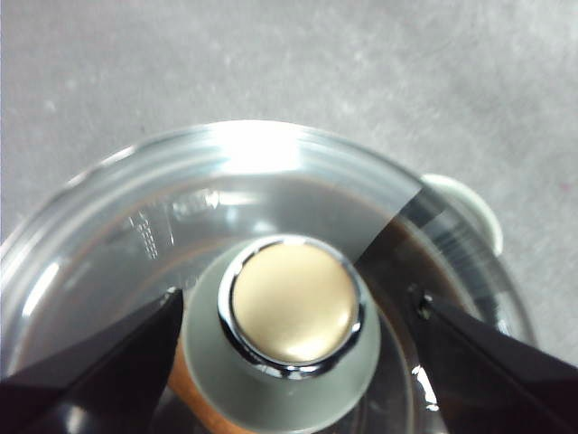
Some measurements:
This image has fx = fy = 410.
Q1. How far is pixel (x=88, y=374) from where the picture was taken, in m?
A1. 0.081 metres

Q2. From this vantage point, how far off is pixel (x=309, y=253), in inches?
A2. 5.3 inches

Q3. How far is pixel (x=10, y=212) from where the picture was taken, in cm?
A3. 33.3 centimetres

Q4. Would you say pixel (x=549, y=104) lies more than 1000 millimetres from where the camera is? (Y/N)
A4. N

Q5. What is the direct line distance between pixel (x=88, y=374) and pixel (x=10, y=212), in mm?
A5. 318 millimetres

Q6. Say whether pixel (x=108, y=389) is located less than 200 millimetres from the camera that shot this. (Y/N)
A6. Y

